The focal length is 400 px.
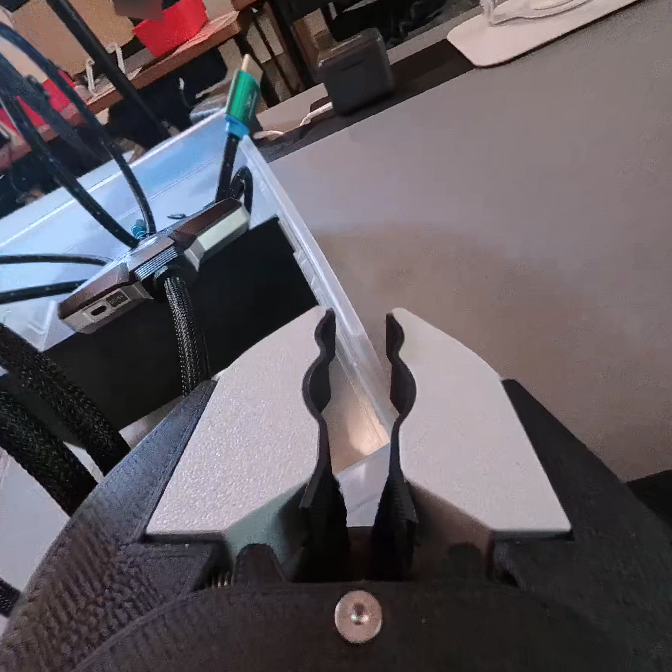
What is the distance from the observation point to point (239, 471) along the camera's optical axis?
0.242 feet

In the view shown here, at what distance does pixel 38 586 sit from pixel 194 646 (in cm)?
2.8

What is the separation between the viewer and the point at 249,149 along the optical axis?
0.233 metres

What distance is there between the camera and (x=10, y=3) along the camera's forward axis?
1.411 m

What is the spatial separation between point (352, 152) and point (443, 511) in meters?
0.407

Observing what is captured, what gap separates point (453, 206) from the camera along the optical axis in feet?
0.949

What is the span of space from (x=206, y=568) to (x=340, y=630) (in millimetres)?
22

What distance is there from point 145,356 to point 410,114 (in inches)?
13.88

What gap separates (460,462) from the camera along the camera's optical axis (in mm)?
72

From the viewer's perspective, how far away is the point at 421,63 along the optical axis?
1.592 feet

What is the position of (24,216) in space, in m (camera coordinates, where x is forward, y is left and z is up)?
(0.656, 0.476, 0.184)

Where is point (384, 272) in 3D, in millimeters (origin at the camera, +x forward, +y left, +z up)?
(275, -35, 44)

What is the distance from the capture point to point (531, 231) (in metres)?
0.241

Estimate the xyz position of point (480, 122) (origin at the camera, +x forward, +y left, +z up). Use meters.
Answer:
(0.345, -0.129, 0.187)

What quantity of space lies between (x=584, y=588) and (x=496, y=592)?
0.57 inches

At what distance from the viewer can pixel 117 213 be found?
0.334m

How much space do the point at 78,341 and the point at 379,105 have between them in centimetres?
40.4

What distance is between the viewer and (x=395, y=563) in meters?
0.147
